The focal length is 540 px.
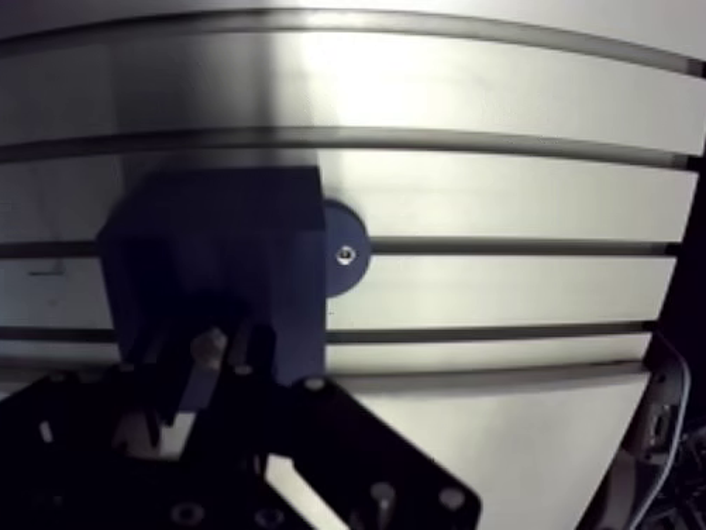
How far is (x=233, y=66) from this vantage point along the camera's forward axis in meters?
0.204

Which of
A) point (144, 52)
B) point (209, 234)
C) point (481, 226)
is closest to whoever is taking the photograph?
point (209, 234)

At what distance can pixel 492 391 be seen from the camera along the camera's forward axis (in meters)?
0.282

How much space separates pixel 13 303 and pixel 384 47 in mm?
221

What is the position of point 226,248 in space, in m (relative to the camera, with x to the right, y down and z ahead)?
(-0.039, -0.005, 0.166)

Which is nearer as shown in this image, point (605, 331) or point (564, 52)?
point (564, 52)

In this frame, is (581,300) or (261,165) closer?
(261,165)

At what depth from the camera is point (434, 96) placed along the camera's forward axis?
21.7 cm

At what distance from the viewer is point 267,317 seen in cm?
17.7

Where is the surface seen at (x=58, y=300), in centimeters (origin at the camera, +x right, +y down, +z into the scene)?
(-14.8, 1.8, 24.3)

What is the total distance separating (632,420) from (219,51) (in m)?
0.324

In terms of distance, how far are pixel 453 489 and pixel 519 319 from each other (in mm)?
190

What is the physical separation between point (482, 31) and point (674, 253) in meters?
0.165

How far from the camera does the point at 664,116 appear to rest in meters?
0.228

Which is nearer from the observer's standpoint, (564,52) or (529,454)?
(564,52)

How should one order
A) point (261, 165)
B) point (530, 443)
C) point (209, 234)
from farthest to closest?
point (530, 443), point (261, 165), point (209, 234)

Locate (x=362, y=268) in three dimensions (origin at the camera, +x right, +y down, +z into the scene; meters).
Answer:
(0.004, 0.002, 0.239)

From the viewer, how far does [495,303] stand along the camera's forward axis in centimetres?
26.6

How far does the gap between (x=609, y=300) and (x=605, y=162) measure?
0.260 ft

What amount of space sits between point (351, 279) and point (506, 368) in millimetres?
111

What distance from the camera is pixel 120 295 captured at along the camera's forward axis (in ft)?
0.550

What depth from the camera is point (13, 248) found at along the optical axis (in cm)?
23.3

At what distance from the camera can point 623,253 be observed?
0.265 metres
